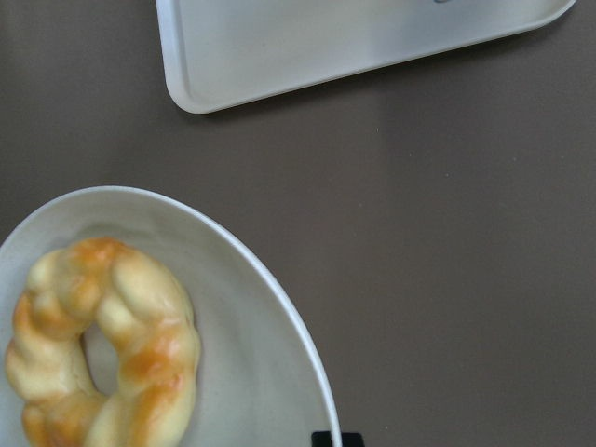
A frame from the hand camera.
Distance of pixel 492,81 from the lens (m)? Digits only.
0.285
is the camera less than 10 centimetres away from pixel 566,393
No
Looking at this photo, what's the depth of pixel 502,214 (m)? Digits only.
0.286
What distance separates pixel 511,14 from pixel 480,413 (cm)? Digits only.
26.7
